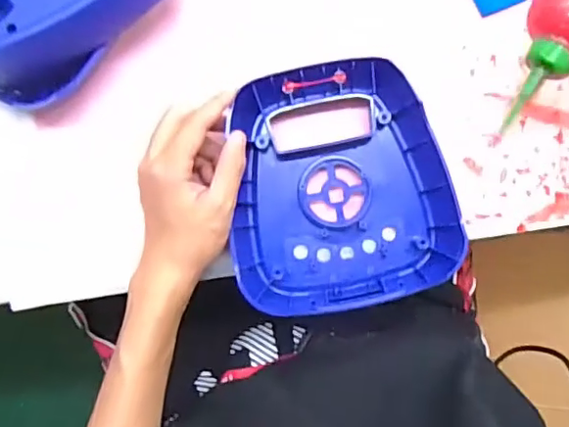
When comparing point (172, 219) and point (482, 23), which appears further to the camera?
point (482, 23)

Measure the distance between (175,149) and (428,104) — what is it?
0.710 feet

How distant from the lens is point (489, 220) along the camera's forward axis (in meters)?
0.441

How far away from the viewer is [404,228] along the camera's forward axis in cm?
43.7

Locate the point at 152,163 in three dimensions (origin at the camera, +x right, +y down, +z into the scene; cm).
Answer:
(-9.0, -3.5, 37.8)

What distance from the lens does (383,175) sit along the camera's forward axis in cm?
43.6

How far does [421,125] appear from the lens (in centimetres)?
41.2

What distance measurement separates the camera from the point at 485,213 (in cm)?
44.1

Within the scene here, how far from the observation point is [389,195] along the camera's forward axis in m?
0.436

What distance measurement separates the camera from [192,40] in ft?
1.550

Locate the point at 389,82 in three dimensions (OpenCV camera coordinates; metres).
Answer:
(0.079, -0.099, 0.413)

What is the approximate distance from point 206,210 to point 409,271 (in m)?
0.167

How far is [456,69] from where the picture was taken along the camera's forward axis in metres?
0.449

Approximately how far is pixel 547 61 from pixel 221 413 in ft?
1.093

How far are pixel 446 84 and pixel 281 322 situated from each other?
10.72 inches

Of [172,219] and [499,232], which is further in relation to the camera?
[499,232]

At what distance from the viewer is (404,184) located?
1.435ft

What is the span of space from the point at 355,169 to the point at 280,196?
6.2cm

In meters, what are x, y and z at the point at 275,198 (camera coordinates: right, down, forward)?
(-0.007, -0.013, 0.438)

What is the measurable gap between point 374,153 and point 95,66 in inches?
9.00
